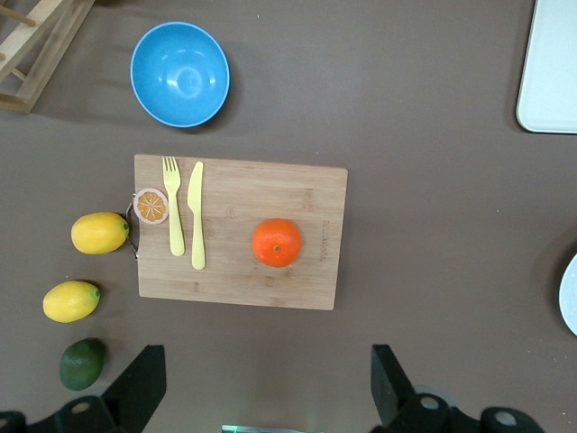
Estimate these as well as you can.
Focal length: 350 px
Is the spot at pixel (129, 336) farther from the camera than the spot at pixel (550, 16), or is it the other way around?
The spot at pixel (129, 336).

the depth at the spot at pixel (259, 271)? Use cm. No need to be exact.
Approximately 58 cm.

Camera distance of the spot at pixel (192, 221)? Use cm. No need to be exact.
Approximately 56 cm.

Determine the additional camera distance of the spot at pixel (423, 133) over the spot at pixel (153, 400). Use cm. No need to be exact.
Approximately 40 cm.

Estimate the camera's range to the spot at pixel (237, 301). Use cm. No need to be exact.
Approximately 59 cm.

